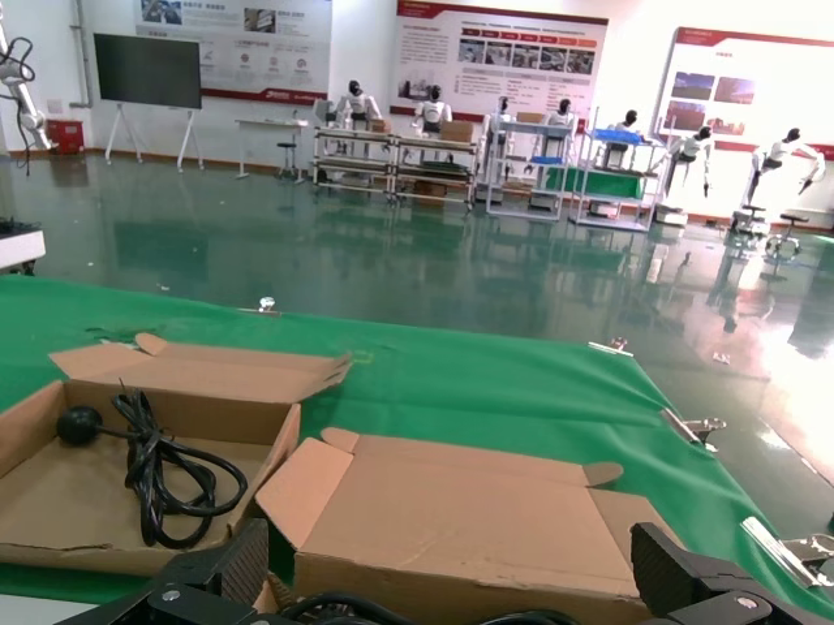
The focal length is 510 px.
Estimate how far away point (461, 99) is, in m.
6.795
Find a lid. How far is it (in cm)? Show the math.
Location: (198, 370)
Opposite edges: (62, 352), (338, 382)
Span in the image = √((338 - 62)² + (382 - 352)²) = 278 px
Real span ≈ 30.9 cm
Distance = focal length × real span / span in the image = 510 × 30.9 / 278 = 56.7 cm
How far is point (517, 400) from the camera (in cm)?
67.2
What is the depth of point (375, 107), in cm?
666.7
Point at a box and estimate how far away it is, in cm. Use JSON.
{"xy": [227, 402], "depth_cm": 51.2}
